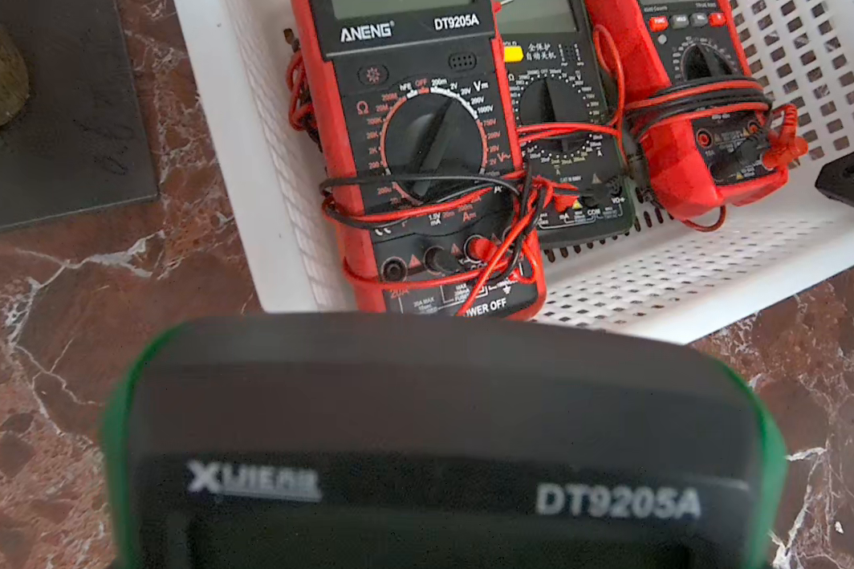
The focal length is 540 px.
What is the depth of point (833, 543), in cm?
35.5
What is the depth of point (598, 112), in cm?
31.8
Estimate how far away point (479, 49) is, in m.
0.233
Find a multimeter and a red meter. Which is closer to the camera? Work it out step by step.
Multimeter: at (425, 197), depth ≈ 22.7 cm
Red meter: at (720, 143), depth ≈ 31.0 cm
Compare the depths: 22.7 < 31.0
Answer: multimeter
